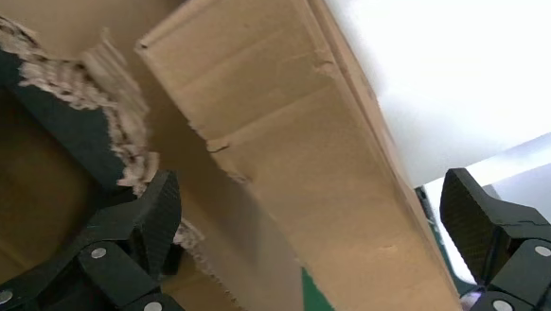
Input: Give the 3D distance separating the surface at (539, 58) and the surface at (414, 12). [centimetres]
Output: 14.6
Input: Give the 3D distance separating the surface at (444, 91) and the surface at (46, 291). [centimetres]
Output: 41.9
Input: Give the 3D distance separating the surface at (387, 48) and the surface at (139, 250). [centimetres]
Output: 34.3
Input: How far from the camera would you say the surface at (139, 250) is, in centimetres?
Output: 12.1
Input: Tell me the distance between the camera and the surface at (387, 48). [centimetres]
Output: 40.0
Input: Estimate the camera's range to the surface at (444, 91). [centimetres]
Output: 43.1
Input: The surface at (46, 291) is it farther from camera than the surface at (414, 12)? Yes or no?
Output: no
